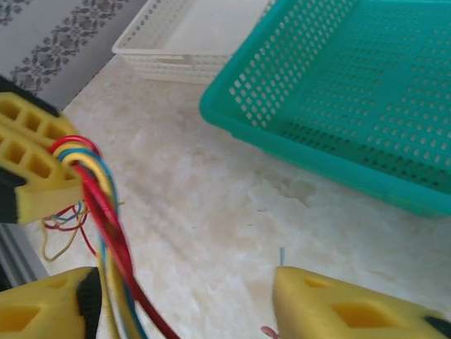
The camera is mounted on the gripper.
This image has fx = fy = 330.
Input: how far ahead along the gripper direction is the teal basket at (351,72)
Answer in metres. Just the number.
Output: 0.345
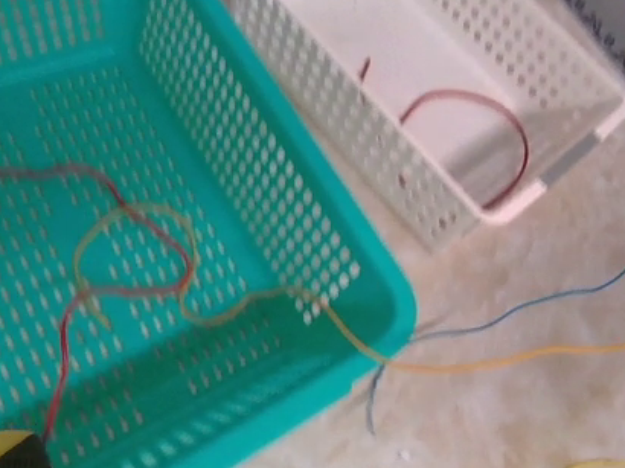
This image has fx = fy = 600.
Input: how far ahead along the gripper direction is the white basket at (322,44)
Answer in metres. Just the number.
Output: 0.372
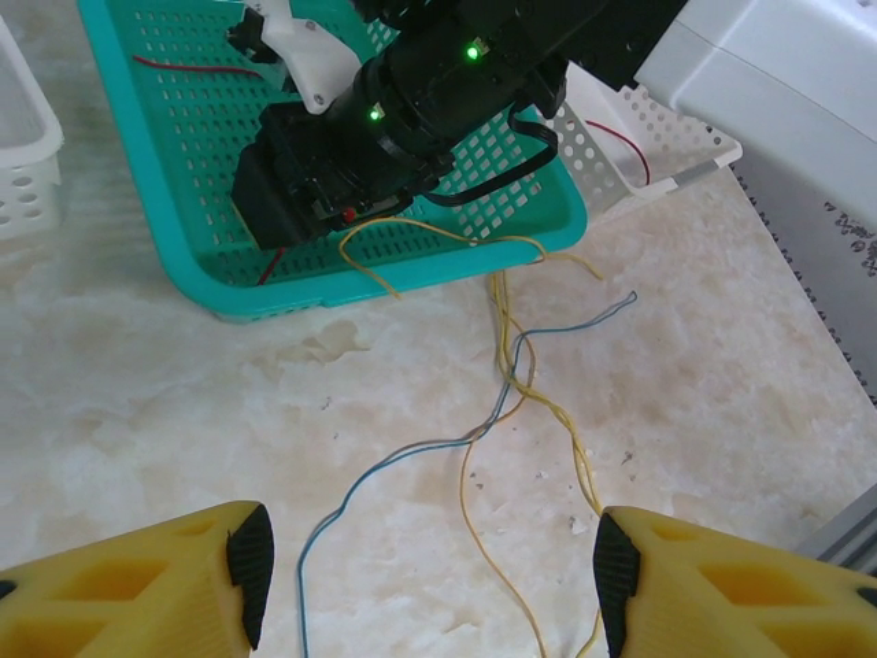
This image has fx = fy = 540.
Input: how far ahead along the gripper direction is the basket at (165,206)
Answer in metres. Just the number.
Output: 0.169
